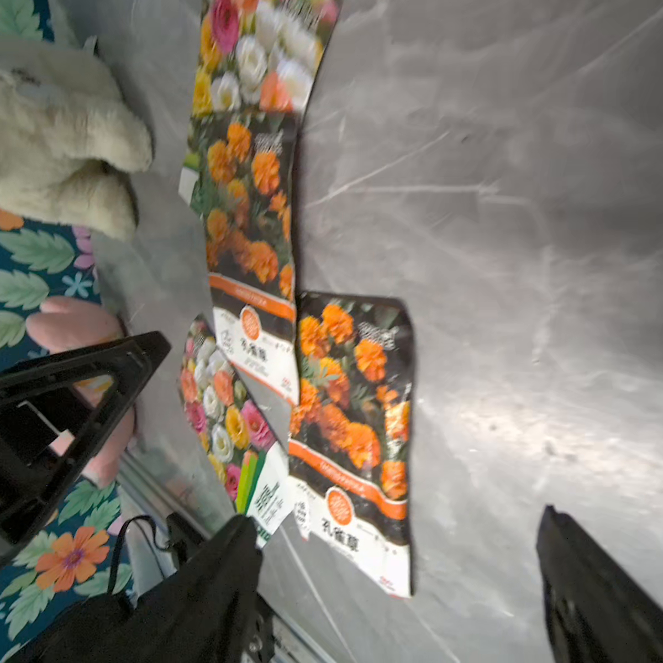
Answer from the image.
In the gripper's own frame, what is the left/right and up/down move toward the white fluffy plush toy?
=> 286 mm to the left, 94 mm up.
Please tell me the depth of the marigold packet at [348, 443] as seen from the camera.
=> 236 mm.
I need to center on the marigold packet at [348, 443]. Shift left or right?
=> Left.
Report fingertip-to-rose packet at [246, 452] range.
=> 263 mm.
